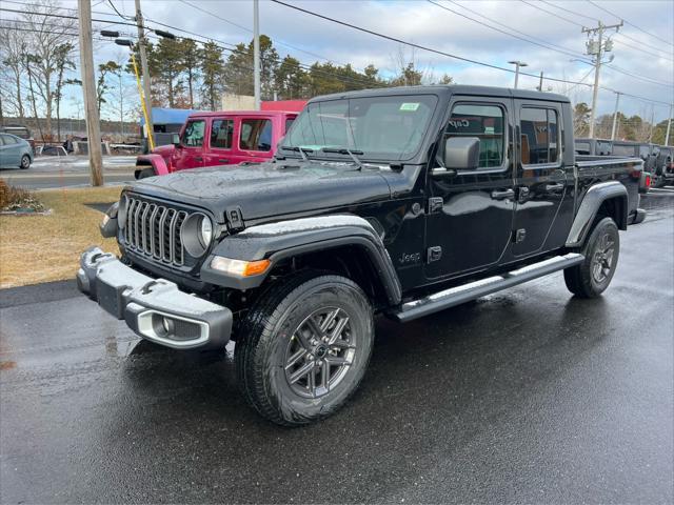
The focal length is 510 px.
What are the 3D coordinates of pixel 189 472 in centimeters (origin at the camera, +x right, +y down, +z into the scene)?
(-74, 110, 254)

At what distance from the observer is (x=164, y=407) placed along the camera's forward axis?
3.13 meters

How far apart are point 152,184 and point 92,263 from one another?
2.13 ft

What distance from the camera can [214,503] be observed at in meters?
2.33

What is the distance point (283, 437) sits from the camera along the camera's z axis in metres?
2.86

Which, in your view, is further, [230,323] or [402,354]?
[402,354]

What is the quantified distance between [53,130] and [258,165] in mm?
53635

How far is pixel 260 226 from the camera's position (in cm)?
268

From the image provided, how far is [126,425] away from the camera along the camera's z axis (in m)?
2.93

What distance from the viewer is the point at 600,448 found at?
282 cm

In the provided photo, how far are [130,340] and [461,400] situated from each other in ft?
8.63

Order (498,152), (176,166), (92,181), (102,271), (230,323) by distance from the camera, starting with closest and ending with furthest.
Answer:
(230,323)
(102,271)
(498,152)
(176,166)
(92,181)

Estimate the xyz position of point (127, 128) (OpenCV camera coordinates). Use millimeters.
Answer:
(-22317, -13210, 54156)

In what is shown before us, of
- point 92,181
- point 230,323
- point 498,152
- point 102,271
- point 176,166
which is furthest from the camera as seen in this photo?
point 92,181

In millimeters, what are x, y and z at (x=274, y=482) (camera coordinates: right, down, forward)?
(-306, 1124, 2479)

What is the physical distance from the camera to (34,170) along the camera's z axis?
2130 cm

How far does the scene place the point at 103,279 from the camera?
2.96m

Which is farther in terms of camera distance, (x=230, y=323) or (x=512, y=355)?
(x=512, y=355)

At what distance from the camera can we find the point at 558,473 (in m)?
2.59

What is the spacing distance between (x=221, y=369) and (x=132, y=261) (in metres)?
0.98

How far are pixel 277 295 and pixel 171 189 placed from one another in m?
0.97

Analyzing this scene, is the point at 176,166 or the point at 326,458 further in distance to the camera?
the point at 176,166

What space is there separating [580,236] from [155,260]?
3.95 metres
